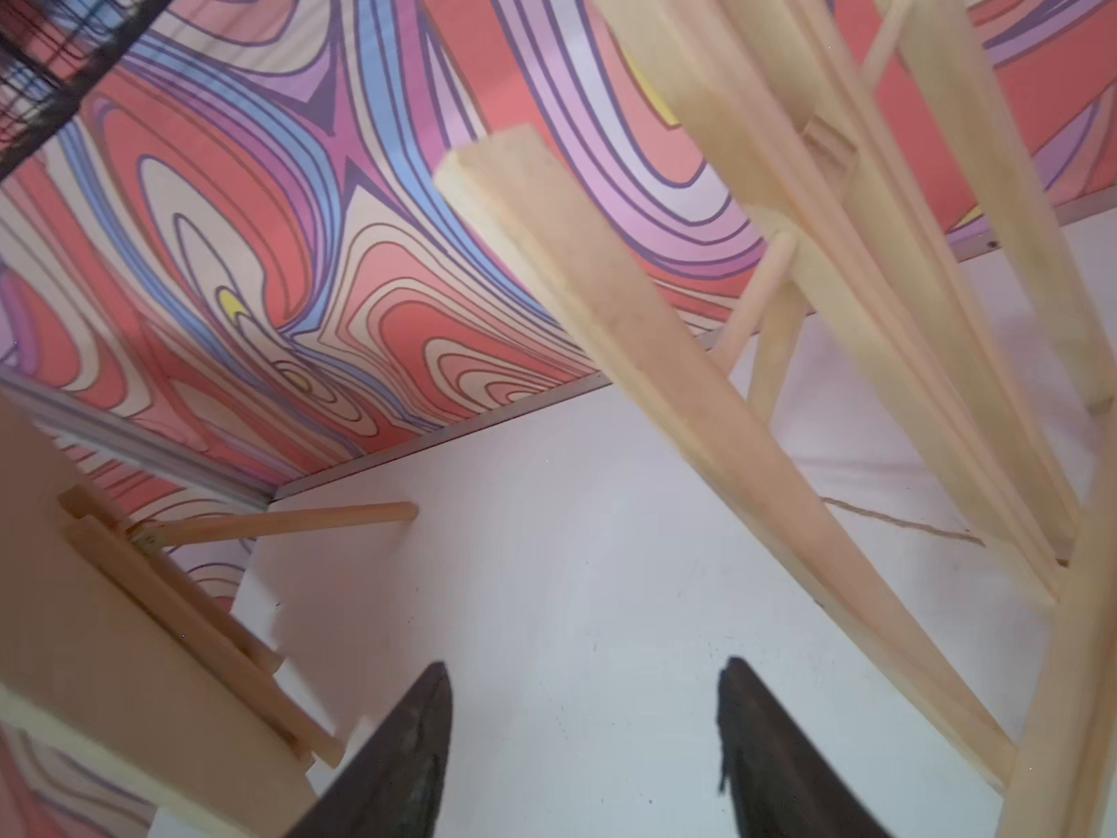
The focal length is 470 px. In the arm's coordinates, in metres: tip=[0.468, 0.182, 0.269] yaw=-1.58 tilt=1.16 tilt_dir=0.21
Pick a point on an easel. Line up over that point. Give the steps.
Easel: pixel (703, 435)
Going straight down, the gripper lands at: (788, 760)
Error right in the picture ≈ 0.033 m, after correcting for the viewing angle (in raw pixels, the point is left of the landing spot)
Error up in the picture ≈ 0.038 m
Picture right, in the arm's axes = (cos(yaw), sin(yaw)) = (cos(-1.58), sin(-1.58)) = (-0.009, -1.000)
Picture up, in the arm's axes = (-sin(yaw), cos(yaw)) = (1.000, -0.009)
Move = error right * picture right + error up * picture up = 0.033 * (-0.009, -1.000) + 0.038 * (1.000, -0.009) = (0.038, -0.033) m
Goal = tip + move = (0.468, 0.182) + (0.038, -0.033) = (0.506, 0.149) m
Length of the move = sqrt(0.038^2 + (-0.033)^2) = 0.050 m
Lined up before moving (within 0.02 m)? 0.050 >= 0.02, so no
